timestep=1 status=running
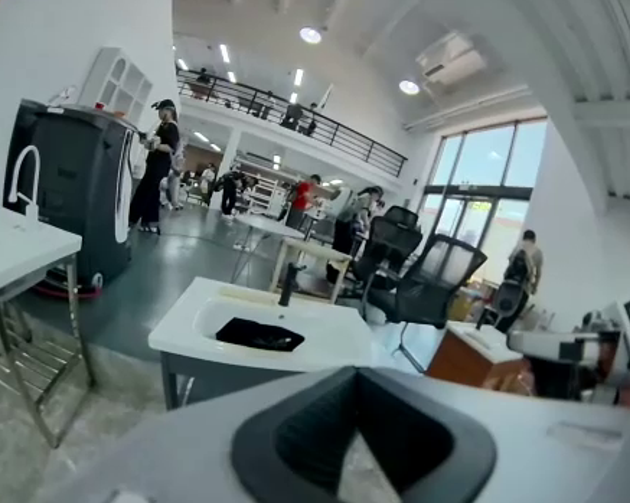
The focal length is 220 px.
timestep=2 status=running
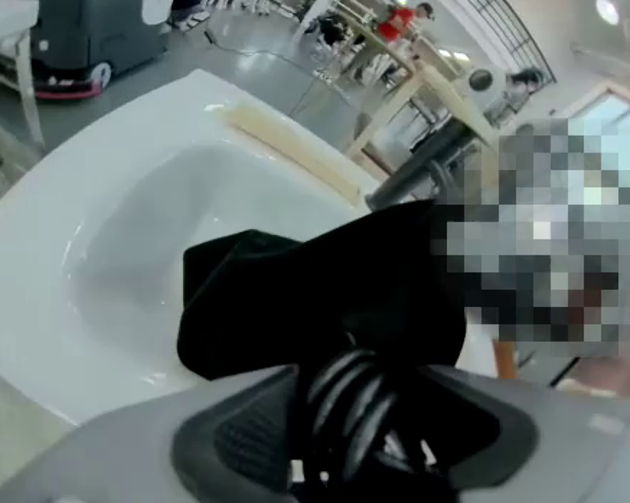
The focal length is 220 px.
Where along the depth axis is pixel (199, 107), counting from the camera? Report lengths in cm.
25 centimetres
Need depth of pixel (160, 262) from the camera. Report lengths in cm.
22 centimetres
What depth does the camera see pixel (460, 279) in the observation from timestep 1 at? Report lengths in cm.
127 centimetres
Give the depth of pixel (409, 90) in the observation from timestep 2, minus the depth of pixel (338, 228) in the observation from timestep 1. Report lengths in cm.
-232 centimetres
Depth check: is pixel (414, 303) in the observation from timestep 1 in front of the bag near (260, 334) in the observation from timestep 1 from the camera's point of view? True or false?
False
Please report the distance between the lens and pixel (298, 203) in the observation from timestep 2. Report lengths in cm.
30 centimetres
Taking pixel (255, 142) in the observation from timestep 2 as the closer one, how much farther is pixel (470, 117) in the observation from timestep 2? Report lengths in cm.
10 centimetres
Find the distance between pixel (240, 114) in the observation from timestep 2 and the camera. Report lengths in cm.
27 centimetres
